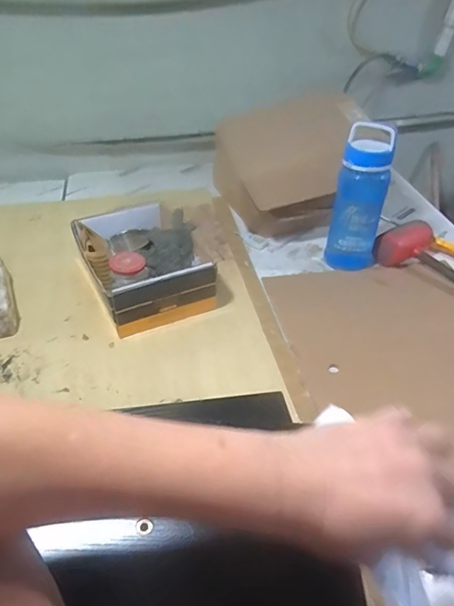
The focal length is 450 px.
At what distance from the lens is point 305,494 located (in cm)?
22.7

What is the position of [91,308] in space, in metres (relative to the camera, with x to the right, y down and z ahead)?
(-0.284, 0.014, 0.939)

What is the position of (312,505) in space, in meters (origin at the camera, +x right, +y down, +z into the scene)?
(0.043, 0.103, 0.224)

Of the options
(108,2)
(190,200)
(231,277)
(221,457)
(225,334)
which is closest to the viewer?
(221,457)

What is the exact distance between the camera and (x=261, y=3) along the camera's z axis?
5.185 feet

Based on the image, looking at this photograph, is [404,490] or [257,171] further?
[257,171]

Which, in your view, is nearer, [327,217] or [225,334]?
[225,334]

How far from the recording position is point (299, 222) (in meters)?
1.152

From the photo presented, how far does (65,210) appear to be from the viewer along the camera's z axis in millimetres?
1300

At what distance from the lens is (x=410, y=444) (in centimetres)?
25.1

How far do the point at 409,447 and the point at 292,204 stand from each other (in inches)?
34.96

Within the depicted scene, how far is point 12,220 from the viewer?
129.4 centimetres

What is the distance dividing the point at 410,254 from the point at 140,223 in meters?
0.625

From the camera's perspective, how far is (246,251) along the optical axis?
1.130 metres

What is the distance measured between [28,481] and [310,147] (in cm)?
98.5

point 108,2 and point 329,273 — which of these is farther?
point 108,2

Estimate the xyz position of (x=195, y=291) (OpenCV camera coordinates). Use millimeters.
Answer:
(-61, -20, 881)

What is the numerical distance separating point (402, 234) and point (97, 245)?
674 millimetres

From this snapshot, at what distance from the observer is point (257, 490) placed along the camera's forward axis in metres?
0.222

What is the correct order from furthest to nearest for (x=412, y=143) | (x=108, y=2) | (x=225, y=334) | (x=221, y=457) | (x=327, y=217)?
(x=412, y=143) > (x=108, y=2) > (x=327, y=217) > (x=225, y=334) > (x=221, y=457)

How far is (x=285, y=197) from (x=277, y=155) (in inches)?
3.61

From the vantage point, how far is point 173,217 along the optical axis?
40.81 inches

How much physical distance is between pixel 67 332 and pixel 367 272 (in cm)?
66.7
